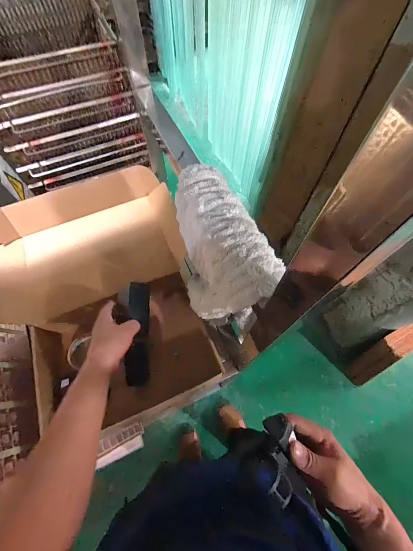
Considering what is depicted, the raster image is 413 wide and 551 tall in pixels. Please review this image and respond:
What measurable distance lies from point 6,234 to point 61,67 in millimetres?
470

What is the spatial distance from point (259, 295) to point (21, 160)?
32.34 inches

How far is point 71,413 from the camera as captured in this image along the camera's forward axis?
1.182 feet

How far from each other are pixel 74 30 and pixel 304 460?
1384 millimetres

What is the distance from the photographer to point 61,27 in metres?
0.87

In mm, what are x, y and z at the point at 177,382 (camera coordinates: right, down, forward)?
(-70, 256, 598)

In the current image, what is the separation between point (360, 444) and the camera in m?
1.20

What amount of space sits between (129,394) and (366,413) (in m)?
1.28

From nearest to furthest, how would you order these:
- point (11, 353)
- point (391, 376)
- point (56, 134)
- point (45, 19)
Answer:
point (11, 353) → point (56, 134) → point (45, 19) → point (391, 376)

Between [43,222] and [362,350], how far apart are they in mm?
1398

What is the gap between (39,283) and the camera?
0.60 metres

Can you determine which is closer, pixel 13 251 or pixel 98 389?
pixel 98 389

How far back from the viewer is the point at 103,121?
2.488 feet

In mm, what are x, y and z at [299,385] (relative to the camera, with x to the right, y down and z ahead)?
(510, 607, 1370)

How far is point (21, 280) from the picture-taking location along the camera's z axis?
584 millimetres

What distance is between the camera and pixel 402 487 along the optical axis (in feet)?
4.12

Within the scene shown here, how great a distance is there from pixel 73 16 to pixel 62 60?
39.6cm

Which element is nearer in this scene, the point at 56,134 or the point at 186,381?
the point at 186,381

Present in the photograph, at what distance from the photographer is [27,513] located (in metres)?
0.29

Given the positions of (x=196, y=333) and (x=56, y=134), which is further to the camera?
(x=56, y=134)

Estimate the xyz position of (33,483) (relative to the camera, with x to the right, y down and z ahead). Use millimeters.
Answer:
(-214, 257, 308)

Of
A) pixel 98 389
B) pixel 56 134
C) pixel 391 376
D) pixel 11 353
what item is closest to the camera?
pixel 98 389

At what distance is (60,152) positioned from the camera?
75.6cm
